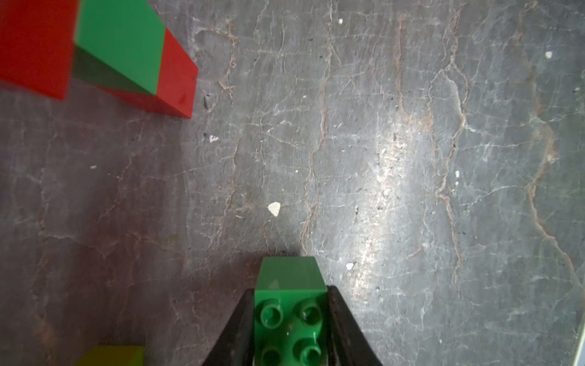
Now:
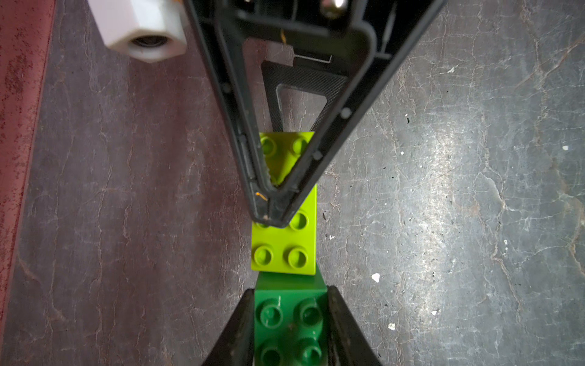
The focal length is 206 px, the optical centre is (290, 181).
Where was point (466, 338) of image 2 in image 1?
[387, 304]
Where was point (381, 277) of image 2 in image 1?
[281, 209]
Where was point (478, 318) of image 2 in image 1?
[406, 277]
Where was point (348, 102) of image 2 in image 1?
moved
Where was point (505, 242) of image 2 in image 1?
[457, 173]
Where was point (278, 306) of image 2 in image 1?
moved
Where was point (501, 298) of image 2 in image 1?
[439, 250]
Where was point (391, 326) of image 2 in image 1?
hidden
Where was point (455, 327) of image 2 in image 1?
[375, 288]
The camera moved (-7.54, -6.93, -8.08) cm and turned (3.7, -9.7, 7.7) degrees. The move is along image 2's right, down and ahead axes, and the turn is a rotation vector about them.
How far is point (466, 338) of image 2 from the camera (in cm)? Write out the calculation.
Same point in image 1: (387, 304)
Lens distortion: small, but non-square pixels can throw off triangulation
Depth by eye ≈ 20.3 cm
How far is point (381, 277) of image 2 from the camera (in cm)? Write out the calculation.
Same point in image 1: (281, 209)
Lens distortion: small
Without the rotation = (281, 209) rotated by (-3.7, 9.7, -7.7) degrees = (321, 222)
Disparity in x = 321 - 381 = -60 px
Pixels from centre = 321 - 290 = 31 px
Depth = (focal length × move right - pixels from centre × move ahead) / disparity = (206 × (-7.54) - 31 × (-8.08)) / (-60) = (-1553.24 - (-250.48)) / (-60) = -1302.76 / (-60) = 21.7 cm
